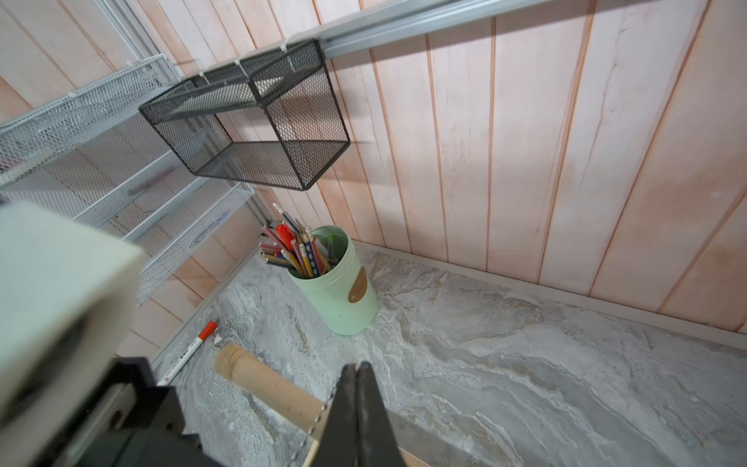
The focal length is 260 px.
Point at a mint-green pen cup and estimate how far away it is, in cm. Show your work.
Position in the image: (341, 294)
Edges: (309, 301), (360, 262)
Size in the image = √((360 − 309)² + (301 − 262)²) = 64 px
Physical size ≈ 9.8 cm
Distance = focal length × physical size / size in the image = 260 × 9.8 / 64 = 39.8 cm
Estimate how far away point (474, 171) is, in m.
0.365
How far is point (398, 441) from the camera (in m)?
0.342
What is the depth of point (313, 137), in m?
0.457
